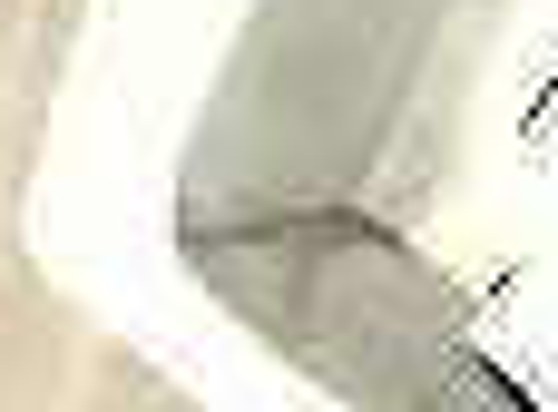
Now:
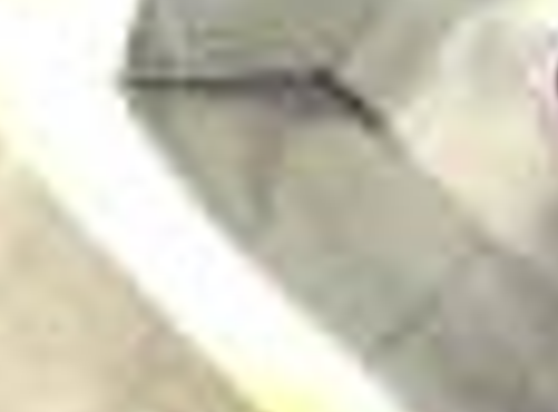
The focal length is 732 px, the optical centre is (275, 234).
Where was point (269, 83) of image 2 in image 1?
[299, 222]
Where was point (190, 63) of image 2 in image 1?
[232, 213]
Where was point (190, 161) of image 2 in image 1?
[236, 293]
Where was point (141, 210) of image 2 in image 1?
[213, 349]
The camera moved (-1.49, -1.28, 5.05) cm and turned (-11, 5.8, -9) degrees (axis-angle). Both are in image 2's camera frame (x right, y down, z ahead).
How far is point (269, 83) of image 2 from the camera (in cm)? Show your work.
In image 1: (299, 222)
Lens distortion: small
Corrected for the turn = (299, 222) rotated by (11, -5.8, 9) degrees = (237, 78)
Disparity in x = 237 − 269 = -32 px
Pixels from centre = 237 − 275 = -38 px
Depth = (focal length × move right − pixels from centre × move ahead) / disparity = (732 × (-1.49) − (-38) × 5.05) / (-32) = (-1090.68 − (-191.9)) / (-32) = -898.78 / (-32) = 28.1 cm
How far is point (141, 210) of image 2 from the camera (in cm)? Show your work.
In image 1: (213, 349)
Lens distortion: small
Corrected for the turn = (213, 349) rotated by (11, -5.8, 9) degrees = (132, 192)
Disparity in y = 192 − 210 = -18 px
Pixels from centre = 192 − 234 = -42 px
Depth = (focal length × move down − pixels from centre × move ahead) / disparity = (732 × (-1.28) − (-42) × 5.05) / (-18) = (-936.96 − (-212.1)) / (-18) = -724.86 / (-18) = 40.3 cm
